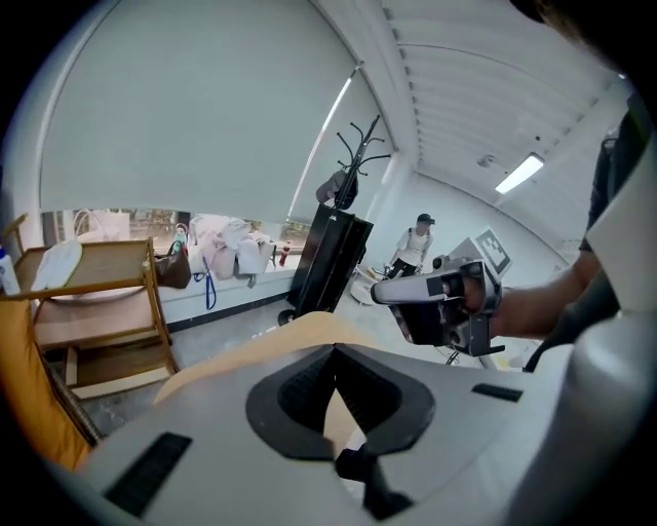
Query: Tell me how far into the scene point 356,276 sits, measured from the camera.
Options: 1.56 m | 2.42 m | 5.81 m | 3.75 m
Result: 2.42 m
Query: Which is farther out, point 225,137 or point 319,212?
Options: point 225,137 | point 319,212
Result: point 319,212
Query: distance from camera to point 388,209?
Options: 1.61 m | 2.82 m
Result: 2.82 m
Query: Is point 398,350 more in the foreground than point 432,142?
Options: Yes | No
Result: Yes
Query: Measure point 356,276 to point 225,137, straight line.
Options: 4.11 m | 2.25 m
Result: 2.25 m
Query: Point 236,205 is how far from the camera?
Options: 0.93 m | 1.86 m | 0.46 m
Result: 0.93 m
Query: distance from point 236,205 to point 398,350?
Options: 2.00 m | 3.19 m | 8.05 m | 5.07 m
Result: 2.00 m
